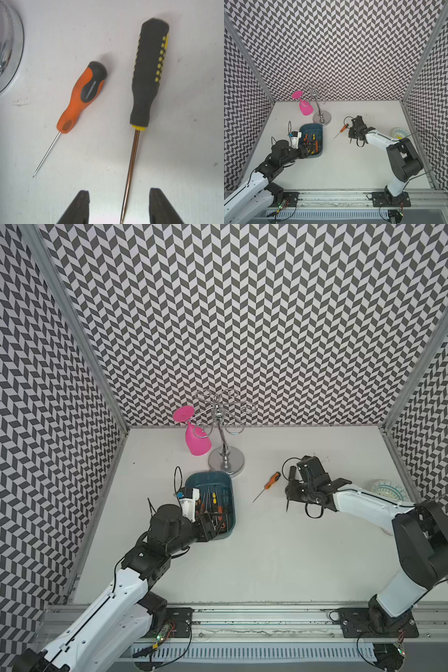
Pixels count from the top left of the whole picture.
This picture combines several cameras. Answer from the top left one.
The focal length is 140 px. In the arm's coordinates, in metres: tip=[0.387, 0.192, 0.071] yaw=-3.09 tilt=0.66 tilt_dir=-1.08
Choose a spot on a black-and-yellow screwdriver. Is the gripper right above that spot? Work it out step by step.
Black-and-yellow screwdriver: at (147, 76)
Where the gripper would land: (127, 171)
Error right in the picture ≈ 0.024 m
Error up in the picture ≈ 0.082 m
Picture right, in the arm's axes = (cos(yaw), sin(yaw)) = (cos(-3.09), sin(-3.09)) = (-0.999, -0.052)
Picture up, in the arm's axes = (-sin(yaw), cos(yaw)) = (0.052, -0.999)
Move = error right × picture right + error up × picture up = 0.024 × (-0.999, -0.052) + 0.082 × (0.052, -0.999) = (-0.020, -0.083) m
New position = tip + move = (0.387, 0.192) + (-0.020, -0.083) = (0.367, 0.109) m
Distance to move = √((-0.020)² + (-0.083)²) = 0.085 m
Lined up (within 0.02 m)? 0.085 ≥ 0.02, so no
